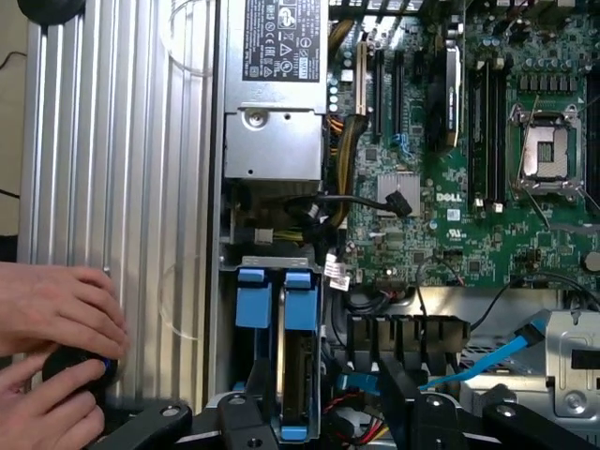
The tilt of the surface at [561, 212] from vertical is 89°.
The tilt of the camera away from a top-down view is 2°.
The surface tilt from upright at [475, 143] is 13°.
